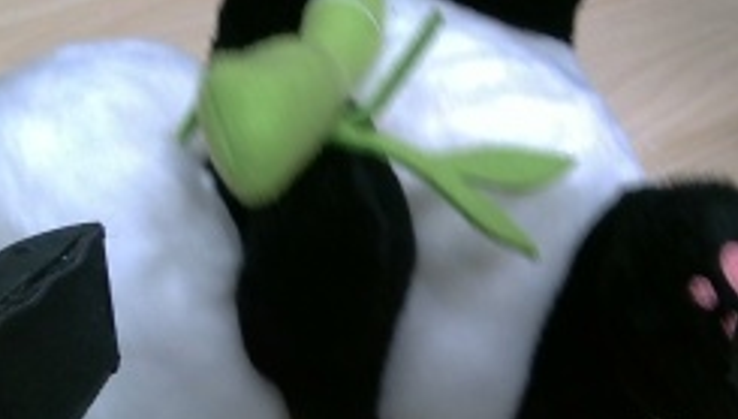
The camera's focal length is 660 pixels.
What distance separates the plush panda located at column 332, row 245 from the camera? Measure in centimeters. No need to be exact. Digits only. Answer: 12
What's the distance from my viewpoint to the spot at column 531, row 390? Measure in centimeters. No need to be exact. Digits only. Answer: 14
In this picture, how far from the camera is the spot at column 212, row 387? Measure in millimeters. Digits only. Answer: 134
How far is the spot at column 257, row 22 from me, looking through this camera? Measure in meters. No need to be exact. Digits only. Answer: 0.17
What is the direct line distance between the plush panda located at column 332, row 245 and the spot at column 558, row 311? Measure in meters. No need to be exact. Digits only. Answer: 0.05
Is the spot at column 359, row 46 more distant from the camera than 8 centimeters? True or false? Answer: true
